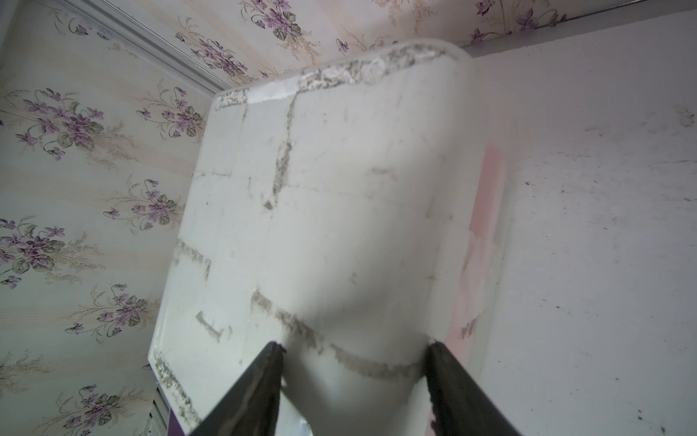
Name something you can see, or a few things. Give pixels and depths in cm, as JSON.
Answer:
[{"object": "white cabinet", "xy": [340, 189], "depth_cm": 9.3}]

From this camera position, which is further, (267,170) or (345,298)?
(267,170)

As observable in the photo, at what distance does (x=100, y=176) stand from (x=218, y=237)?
1.868 ft

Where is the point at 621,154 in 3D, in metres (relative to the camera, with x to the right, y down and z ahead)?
(0.243, -0.051, 0.219)

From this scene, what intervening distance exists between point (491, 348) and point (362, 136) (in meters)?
0.254

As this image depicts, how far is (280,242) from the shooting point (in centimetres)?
11.0

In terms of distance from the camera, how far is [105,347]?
21.48 inches

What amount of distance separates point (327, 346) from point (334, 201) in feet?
0.157

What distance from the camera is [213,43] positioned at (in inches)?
19.54

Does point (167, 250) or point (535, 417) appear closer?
point (535, 417)

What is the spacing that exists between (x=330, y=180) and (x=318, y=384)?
0.068 metres

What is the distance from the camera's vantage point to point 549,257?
0.233 m

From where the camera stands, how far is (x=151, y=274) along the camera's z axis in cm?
59.2

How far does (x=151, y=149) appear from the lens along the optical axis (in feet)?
1.838

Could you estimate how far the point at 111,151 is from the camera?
51.1 cm

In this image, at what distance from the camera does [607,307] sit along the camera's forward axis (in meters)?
0.205

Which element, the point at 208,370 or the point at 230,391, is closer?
the point at 230,391

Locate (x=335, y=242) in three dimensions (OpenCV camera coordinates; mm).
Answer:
(-5, 9, 89)
